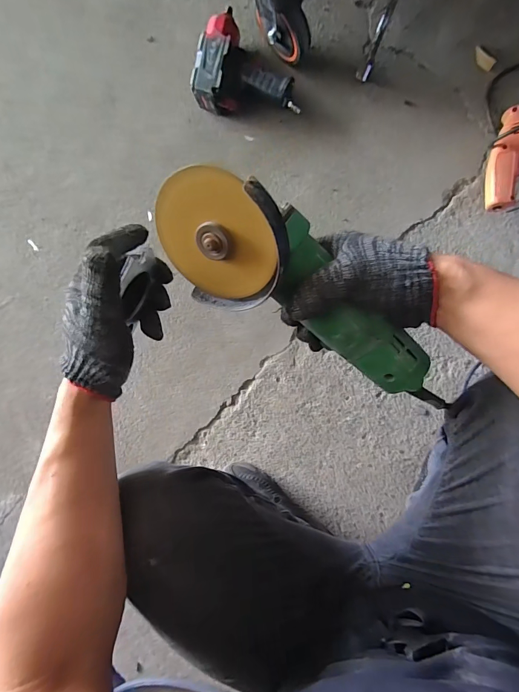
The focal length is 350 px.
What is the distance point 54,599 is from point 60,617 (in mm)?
14

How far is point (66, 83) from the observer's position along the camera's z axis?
0.833 meters

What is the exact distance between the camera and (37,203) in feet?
2.780

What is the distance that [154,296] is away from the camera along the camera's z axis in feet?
1.244

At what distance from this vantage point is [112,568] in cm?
28.1

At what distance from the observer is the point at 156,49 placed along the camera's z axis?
798 mm

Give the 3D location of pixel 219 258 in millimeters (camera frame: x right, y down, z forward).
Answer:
(-32, -69, 289)

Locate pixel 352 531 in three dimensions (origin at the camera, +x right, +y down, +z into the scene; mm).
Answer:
(189, 378, 674)

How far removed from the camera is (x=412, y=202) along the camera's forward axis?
69.4cm

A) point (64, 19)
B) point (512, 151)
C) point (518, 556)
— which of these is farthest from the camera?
point (64, 19)

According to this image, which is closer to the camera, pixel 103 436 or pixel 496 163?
pixel 103 436

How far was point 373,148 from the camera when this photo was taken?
704 millimetres

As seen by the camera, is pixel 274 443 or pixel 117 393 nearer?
pixel 117 393

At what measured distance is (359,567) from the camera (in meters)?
0.430

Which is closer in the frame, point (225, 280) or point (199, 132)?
point (225, 280)

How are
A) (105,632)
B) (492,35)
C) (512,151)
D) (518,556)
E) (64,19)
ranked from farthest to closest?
1. (64,19)
2. (492,35)
3. (512,151)
4. (518,556)
5. (105,632)

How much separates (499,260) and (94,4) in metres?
1.004

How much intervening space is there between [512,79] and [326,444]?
0.757 metres

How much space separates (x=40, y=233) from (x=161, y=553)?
0.804 m

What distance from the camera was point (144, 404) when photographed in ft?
2.559

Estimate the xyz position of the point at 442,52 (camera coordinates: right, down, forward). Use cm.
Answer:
(34.7, -54.9, 69.0)

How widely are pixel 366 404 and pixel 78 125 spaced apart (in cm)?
88.2

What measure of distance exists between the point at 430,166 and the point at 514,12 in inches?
11.03
